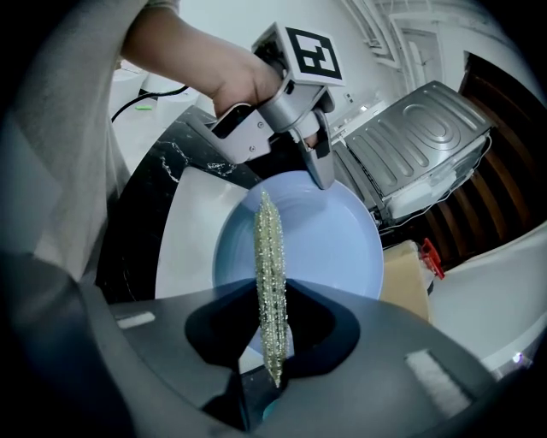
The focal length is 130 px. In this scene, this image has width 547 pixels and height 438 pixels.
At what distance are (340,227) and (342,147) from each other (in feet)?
2.411

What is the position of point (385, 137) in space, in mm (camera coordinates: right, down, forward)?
(575, -412, 499)

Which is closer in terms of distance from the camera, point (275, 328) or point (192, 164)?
point (275, 328)

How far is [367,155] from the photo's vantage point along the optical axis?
1.875ft

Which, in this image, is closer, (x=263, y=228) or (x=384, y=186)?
(x=263, y=228)

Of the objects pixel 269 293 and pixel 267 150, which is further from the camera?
pixel 267 150

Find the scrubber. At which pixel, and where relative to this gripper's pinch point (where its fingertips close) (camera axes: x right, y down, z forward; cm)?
(268, 256), offset (0.2, -2.6, -2.4)

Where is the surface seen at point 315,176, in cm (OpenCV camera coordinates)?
(5.0, -4.9, 15.7)

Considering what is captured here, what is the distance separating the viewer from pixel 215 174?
30.0cm

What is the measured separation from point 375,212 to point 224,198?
2.143 ft

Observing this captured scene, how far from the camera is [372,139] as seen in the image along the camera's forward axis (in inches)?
21.80

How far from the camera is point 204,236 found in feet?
0.734

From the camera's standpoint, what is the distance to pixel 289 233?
7.15 inches

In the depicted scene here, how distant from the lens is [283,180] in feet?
0.521

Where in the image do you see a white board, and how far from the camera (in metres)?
(190,229), 0.207 metres

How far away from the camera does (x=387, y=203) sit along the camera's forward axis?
0.505m

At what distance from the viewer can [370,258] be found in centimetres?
19.5

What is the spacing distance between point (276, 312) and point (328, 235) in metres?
0.151

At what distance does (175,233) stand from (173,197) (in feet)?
0.231
